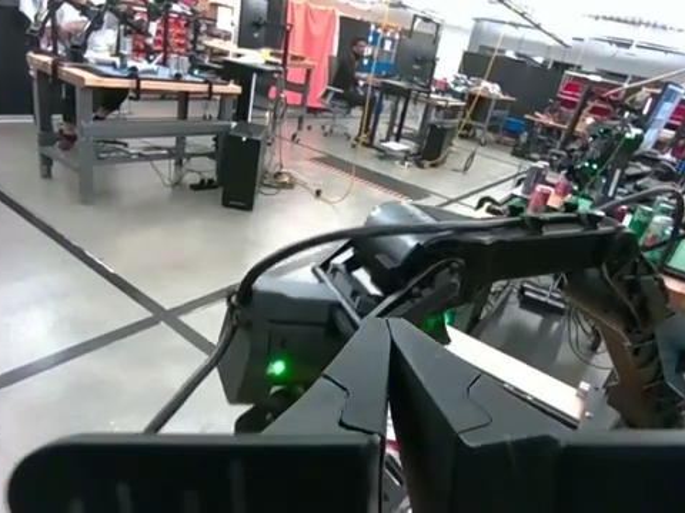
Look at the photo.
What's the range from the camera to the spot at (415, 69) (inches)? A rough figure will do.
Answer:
212
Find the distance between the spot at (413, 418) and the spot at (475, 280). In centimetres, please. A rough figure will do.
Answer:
23
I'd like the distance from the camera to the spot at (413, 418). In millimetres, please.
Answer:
79
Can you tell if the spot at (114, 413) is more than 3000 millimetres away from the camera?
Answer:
no
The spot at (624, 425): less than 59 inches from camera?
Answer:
yes
